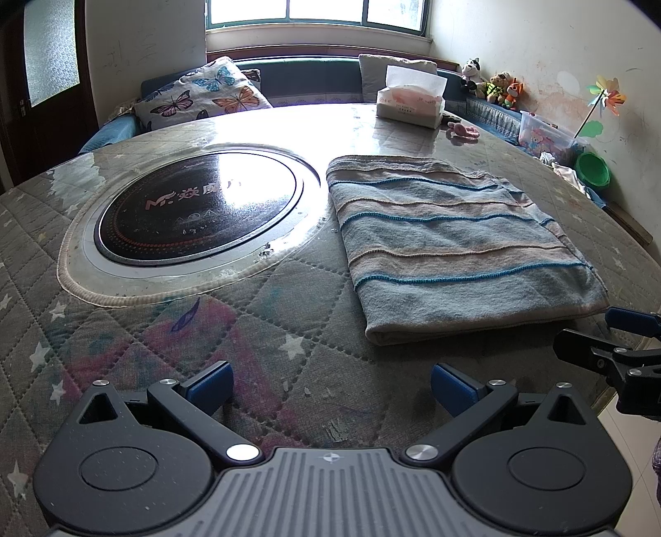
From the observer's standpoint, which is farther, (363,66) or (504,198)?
(363,66)

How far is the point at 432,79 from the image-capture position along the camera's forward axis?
46.6cm

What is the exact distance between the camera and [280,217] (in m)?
0.260

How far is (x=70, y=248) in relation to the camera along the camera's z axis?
0.227 m

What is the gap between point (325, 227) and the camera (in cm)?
24.9

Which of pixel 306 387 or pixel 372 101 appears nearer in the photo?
pixel 306 387

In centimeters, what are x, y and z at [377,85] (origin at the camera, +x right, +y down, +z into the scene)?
(28.2, -131.1, 164.1)

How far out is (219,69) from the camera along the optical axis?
4.036ft

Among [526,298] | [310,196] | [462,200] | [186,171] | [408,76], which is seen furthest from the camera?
[408,76]

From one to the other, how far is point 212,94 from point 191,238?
55.88 inches

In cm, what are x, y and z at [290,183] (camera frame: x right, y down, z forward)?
(-4.5, -11.1, 30.8)

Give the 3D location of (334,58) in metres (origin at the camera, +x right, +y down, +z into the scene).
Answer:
(0.004, -1.448, 1.529)

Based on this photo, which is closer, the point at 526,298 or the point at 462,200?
the point at 526,298

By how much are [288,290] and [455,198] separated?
0.167 meters

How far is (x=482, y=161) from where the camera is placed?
40.6 cm

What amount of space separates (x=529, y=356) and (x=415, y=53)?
10.327 feet

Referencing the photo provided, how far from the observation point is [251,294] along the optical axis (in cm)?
19.5

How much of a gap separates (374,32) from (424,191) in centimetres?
280.0

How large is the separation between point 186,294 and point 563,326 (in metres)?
0.276

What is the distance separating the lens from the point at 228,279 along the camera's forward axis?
0.204 meters

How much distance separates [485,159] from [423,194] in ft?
0.854

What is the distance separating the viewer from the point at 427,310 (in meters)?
0.166

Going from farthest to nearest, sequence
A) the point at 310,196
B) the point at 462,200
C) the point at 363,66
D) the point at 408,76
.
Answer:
the point at 363,66 > the point at 408,76 > the point at 310,196 > the point at 462,200
